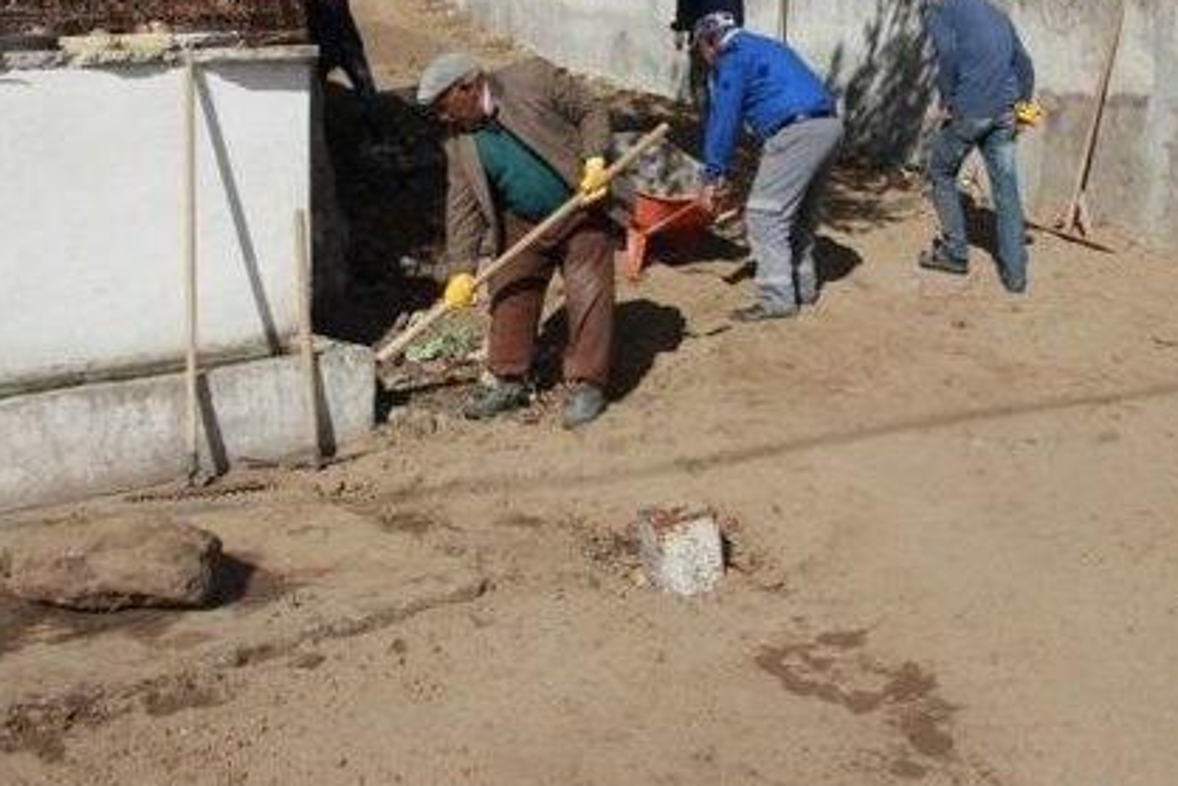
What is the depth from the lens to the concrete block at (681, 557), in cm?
491.4
